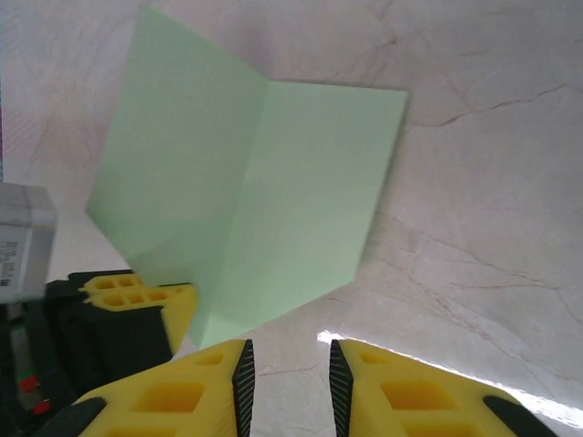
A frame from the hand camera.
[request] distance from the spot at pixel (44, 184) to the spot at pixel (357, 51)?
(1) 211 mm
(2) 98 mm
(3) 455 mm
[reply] 3
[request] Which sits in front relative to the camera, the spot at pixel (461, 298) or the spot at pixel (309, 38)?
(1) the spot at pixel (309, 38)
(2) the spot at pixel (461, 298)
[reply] 2
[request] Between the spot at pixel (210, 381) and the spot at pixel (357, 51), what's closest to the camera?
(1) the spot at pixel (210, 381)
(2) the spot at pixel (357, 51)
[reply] 1
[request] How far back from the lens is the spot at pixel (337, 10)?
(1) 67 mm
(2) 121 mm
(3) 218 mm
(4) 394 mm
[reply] 3
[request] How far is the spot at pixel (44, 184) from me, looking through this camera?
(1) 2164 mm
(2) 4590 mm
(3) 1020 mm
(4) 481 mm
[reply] 4
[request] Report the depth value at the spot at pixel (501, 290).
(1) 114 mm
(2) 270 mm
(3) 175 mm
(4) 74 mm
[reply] 3
